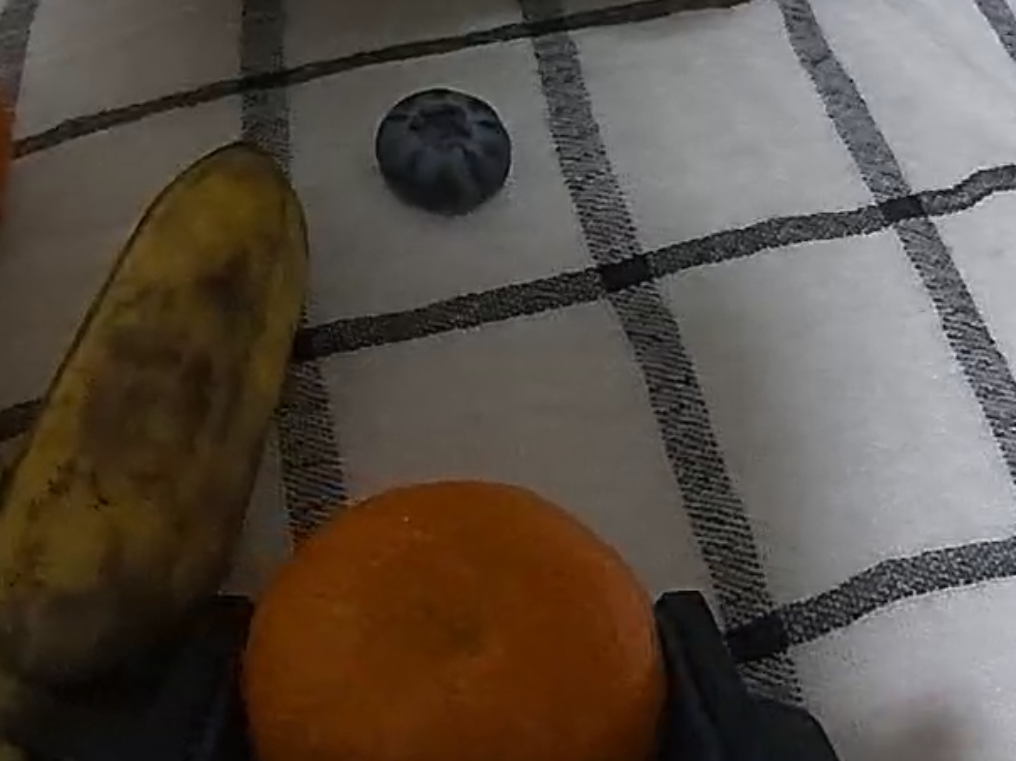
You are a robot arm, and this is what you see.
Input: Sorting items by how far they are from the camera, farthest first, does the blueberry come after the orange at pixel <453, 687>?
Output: No
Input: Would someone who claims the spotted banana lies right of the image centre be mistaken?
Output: Yes
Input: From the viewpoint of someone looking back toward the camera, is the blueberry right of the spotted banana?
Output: No
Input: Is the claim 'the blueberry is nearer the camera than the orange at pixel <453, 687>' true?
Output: No
